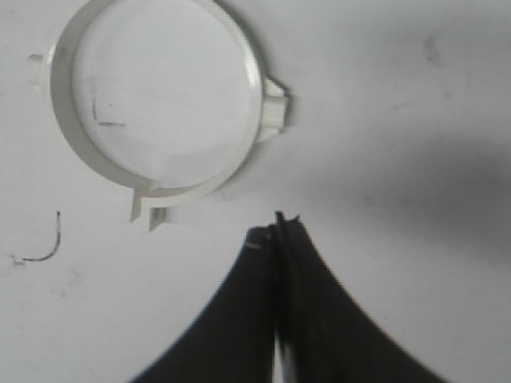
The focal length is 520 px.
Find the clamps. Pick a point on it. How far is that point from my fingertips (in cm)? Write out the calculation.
Where the fingertips would meet: pixel (282, 265), depth ≈ 11.7 cm
Clamps: pixel (154, 88), depth ≈ 29.0 cm
Ahead = object depth − fingertip depth = 29.0 − 11.7 = 17.3 cm
Right of the fingertips ≈ -6.7 cm
Down from the fingertips ≈ -5.1 cm
Straight-line distance = √(ahead² + right² + down²) = √(17.3² + (-6.7)² + (-5.1)²) = 19.2 cm
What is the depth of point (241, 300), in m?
0.082
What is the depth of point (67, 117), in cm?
29.4
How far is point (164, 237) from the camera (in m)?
0.301
